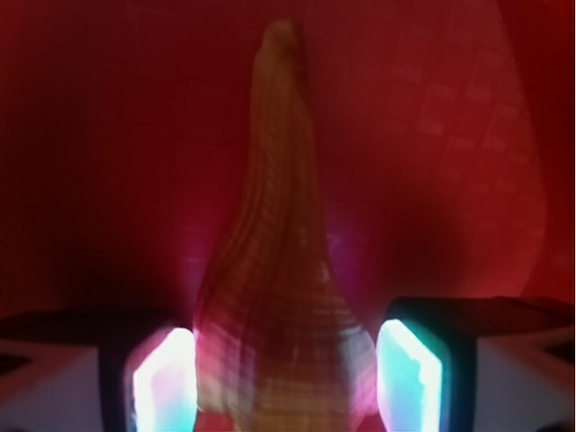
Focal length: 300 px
<question>What's the distance from my viewpoint to the spot at (44,164), in cm?</question>
<answer>6.7</answer>
<question>What's the distance from my viewpoint to the spot at (300,20), in cm?</question>
<answer>6.3</answer>
<question>What's the distance from my viewpoint to the spot at (85,194), in cm?</question>
<answer>7.1</answer>
<question>What's the distance from my viewpoint to the spot at (198,181), in cm?</question>
<answer>7.3</answer>
<question>What's the distance from my viewpoint to the spot at (27,243), in cm?</question>
<answer>7.0</answer>
<question>What's the distance from my viewpoint to the spot at (198,153), in cm?</question>
<answer>7.1</answer>
<question>Q: distance between the spot at (198,181) and the spot at (44,164), in cm?</question>
<answer>3.7</answer>
<question>how far is it the spot at (27,243) to the spot at (85,194)
Answer in cm.</question>
<answer>2.0</answer>
